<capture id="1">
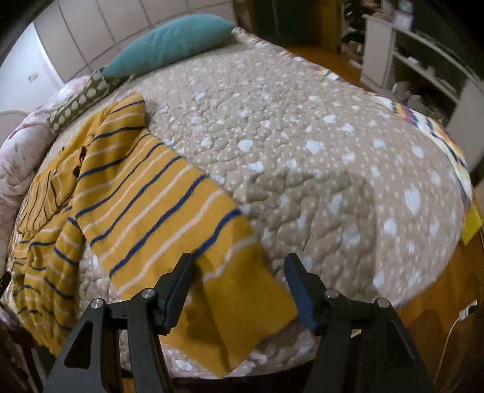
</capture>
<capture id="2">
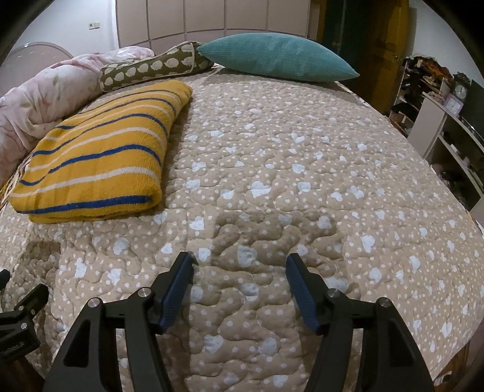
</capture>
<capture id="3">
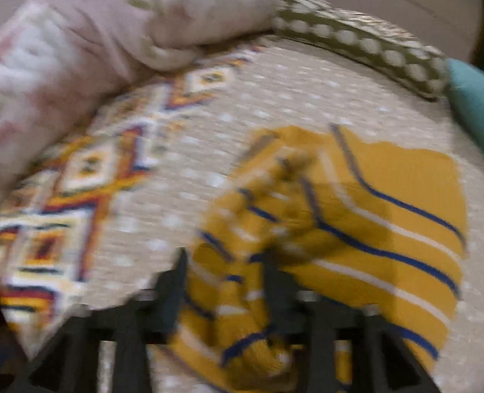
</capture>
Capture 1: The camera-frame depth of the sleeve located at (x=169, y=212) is 137 millimetres.
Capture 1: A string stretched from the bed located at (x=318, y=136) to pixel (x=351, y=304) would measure 143 millimetres.
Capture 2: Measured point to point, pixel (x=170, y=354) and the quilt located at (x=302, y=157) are 208 millimetres apart.
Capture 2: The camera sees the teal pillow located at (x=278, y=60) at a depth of 354 millimetres.
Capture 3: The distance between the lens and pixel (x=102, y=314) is 63 millimetres.
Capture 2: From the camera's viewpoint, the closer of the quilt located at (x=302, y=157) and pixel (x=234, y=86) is the quilt located at (x=302, y=157).
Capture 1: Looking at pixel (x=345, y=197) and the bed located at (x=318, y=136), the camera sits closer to pixel (x=345, y=197).
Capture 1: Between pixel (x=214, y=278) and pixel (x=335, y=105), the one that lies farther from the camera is pixel (x=335, y=105).
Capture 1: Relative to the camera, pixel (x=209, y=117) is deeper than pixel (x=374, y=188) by 75 millimetres.
